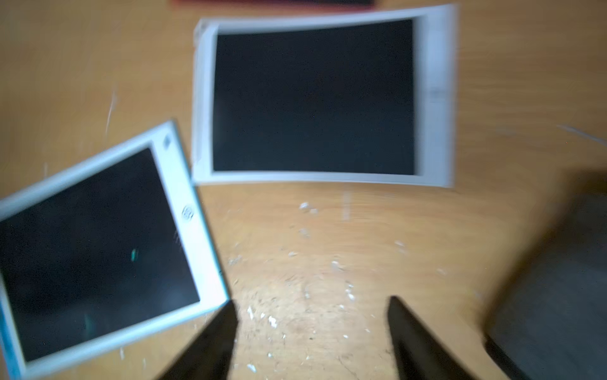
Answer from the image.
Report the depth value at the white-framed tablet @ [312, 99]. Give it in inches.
8 in
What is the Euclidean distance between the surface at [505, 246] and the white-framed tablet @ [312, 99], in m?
0.22 m
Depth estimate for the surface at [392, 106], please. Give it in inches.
8 in
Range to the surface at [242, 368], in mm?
216 mm
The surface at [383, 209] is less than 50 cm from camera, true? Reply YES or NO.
YES
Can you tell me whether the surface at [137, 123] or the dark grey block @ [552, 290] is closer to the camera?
the dark grey block @ [552, 290]
